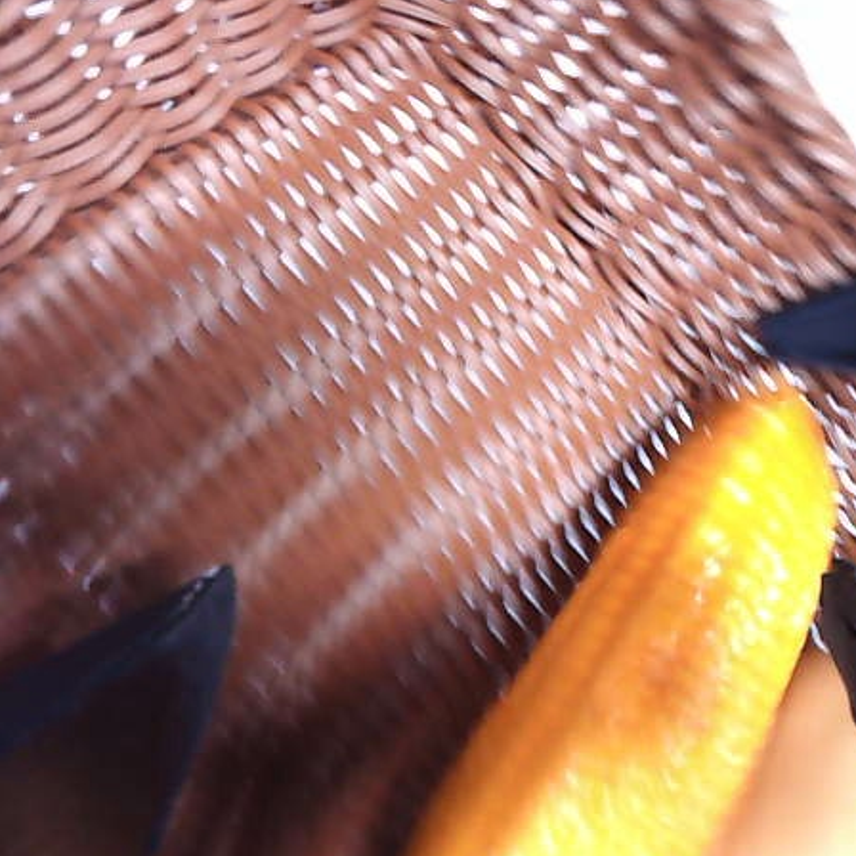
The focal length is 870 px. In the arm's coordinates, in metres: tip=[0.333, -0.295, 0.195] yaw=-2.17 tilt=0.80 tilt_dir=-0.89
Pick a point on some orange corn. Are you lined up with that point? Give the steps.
Orange corn: pixel (608, 765)
Spot straight below the gripper: (450, 649)
Error right in the image ≈ 0.018 m
Error up in the image ≈ -0.024 m
Image right, in the arm's axes = (cos(yaw), sin(yaw)) = (cos(-2.17), sin(-2.17)) = (-0.564, -0.826)
Image up, in the arm's axes = (-sin(yaw), cos(yaw)) = (0.826, -0.564)
Move = error right × image right + error up × image up = 0.018 × (-0.564, -0.826) + (-0.024) × (0.826, -0.564) = (-0.030, -0.001) m
Goal = tip + move = (0.333, -0.295) + (-0.030, -0.001) = (0.303, -0.296) m
Length of the move = √((-0.030)² + (-0.001)²) = 0.030 m
Lined up (within 0.02 m)? 0.030 ≥ 0.02, so no
